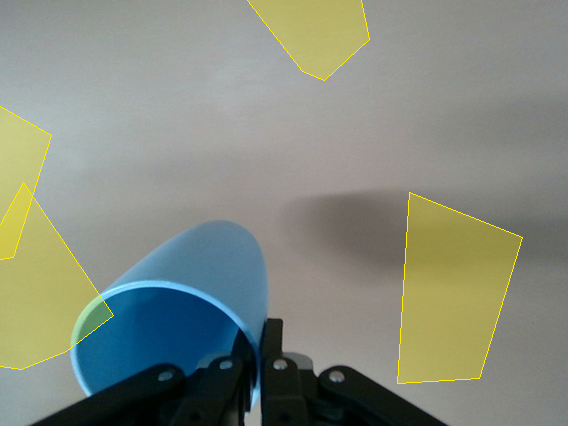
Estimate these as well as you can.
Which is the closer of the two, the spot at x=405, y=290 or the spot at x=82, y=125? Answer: the spot at x=405, y=290
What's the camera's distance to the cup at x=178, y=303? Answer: approximately 0.208 m
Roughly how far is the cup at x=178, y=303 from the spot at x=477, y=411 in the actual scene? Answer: approximately 0.292 m
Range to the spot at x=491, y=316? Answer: approximately 0.278 m
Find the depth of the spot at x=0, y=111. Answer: approximately 0.397 m
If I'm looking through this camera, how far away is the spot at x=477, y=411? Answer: approximately 0.312 m
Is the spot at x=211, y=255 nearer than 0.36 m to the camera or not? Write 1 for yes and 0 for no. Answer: 1
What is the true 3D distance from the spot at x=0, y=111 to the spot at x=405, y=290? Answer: approximately 0.485 m
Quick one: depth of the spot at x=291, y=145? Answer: approximately 0.289 m
